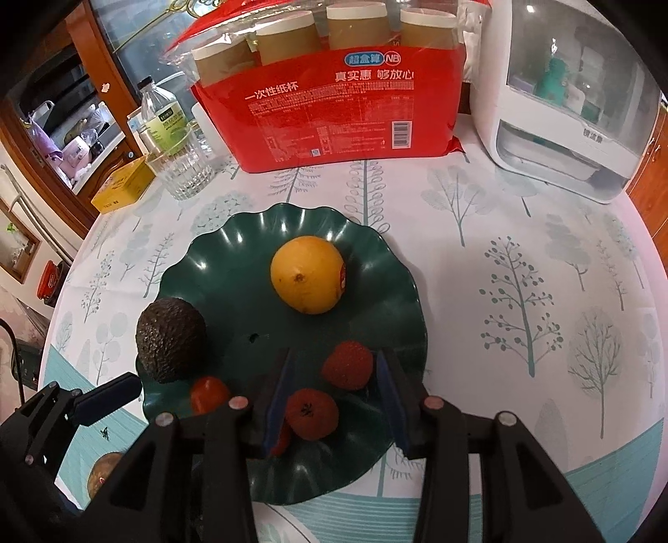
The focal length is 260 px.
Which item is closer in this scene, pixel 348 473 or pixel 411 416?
pixel 411 416

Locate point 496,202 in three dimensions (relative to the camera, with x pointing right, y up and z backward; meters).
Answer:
(0.174, 0.092, -0.225)

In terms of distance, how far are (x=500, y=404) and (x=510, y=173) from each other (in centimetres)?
26.9

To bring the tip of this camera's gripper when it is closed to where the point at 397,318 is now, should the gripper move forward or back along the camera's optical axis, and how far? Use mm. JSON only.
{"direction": "forward", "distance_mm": 39}

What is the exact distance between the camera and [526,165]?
0.752 feet

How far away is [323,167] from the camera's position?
289mm

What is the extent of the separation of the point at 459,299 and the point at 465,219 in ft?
0.289

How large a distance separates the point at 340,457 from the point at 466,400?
3.73 inches

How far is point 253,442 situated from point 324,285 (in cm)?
11.1

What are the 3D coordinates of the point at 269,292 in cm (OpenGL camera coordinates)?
(-5.5, -0.4, -20.7)

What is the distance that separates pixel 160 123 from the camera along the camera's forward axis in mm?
299

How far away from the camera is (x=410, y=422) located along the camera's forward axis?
0.235 ft

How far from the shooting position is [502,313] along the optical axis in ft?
0.567

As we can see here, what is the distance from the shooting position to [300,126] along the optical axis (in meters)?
0.234

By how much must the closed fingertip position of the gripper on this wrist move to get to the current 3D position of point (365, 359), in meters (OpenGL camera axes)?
(0.017, -0.007, -0.019)

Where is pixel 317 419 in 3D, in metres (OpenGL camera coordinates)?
(-0.010, -0.077, -0.135)

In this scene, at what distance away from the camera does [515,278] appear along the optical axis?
183 mm

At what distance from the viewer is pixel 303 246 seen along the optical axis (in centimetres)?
16.5

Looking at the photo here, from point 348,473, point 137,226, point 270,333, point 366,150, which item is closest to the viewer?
point 348,473

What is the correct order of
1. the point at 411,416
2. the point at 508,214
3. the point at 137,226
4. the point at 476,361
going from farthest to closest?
the point at 137,226 > the point at 508,214 > the point at 476,361 > the point at 411,416

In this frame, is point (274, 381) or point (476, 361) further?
point (476, 361)

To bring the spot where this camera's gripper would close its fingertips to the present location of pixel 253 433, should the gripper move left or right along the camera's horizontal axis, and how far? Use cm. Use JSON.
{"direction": "left", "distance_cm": 2.7}

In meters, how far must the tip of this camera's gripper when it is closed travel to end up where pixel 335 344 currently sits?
0.050

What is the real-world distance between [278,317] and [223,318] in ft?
0.170

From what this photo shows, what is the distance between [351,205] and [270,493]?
0.257 m

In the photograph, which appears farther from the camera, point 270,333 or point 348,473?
point 270,333

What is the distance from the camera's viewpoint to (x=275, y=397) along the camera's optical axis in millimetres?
84
